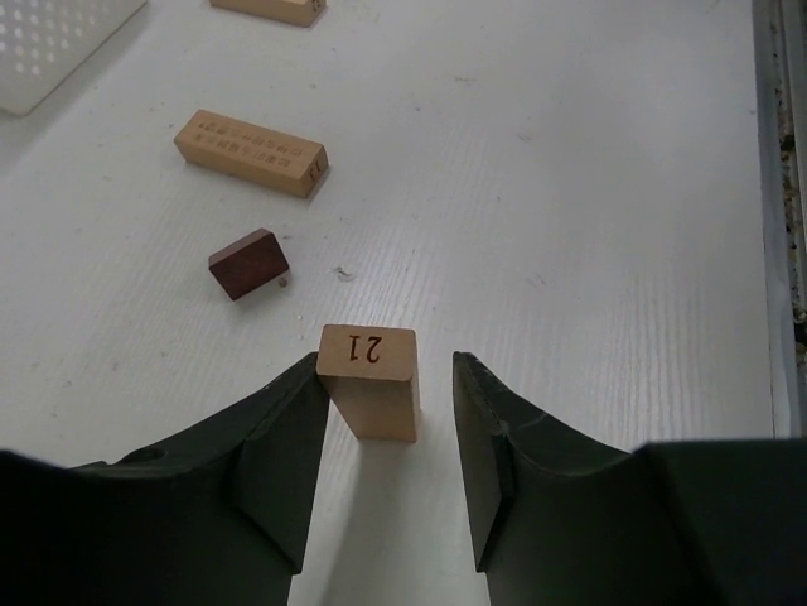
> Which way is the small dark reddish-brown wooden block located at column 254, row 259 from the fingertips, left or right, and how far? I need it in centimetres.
left: 5.9
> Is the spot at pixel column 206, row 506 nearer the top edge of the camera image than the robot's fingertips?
No
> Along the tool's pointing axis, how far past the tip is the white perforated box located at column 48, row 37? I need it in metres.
0.212
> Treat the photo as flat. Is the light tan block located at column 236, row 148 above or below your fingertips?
Above
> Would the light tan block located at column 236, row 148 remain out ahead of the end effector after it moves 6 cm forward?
Yes
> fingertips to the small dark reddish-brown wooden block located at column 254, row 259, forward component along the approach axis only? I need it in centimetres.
6.8
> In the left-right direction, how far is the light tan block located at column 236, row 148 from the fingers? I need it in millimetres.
left: 78
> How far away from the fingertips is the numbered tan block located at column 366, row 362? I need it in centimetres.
2.3
